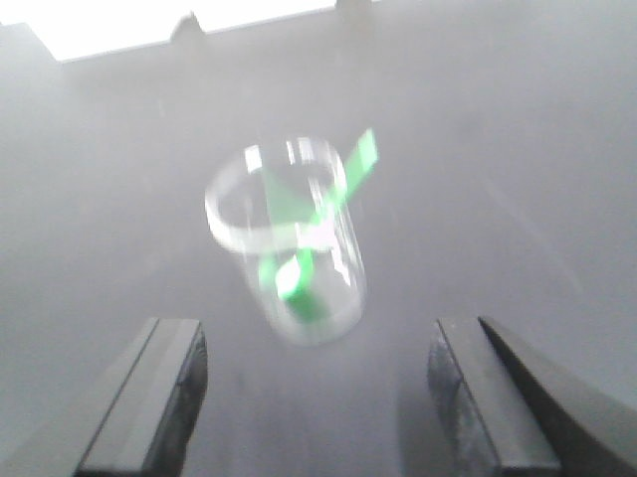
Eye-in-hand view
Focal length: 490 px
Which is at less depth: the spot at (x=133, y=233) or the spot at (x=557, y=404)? spot at (x=557, y=404)
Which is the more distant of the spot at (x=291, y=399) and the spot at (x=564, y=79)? spot at (x=564, y=79)
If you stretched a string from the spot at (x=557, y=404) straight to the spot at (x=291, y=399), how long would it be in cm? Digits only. 11.6
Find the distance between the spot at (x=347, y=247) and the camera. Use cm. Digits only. 25.1
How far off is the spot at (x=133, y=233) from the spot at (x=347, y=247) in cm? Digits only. 11.7
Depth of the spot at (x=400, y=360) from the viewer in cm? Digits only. 18.3
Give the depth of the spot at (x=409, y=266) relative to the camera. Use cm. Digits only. 20.6
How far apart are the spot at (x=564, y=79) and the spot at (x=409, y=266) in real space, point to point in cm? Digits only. 15.3
